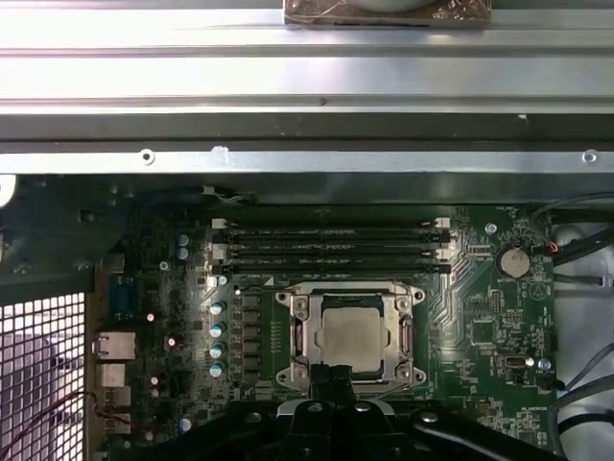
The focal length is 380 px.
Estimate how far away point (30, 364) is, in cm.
18.1
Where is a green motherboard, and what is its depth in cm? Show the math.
Location: (205, 282)
Opposite edges: (130, 333), (553, 321)
Size in pixels = sqrt((553 - 130)^2 + (333 - 321)^2) = 423 px
Physical size ≈ 28.3 cm
Distance = focal length * physical size / size in pixels = 380 * 28.3 / 423 = 25.4 cm
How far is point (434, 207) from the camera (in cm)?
26.2
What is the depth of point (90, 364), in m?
0.230
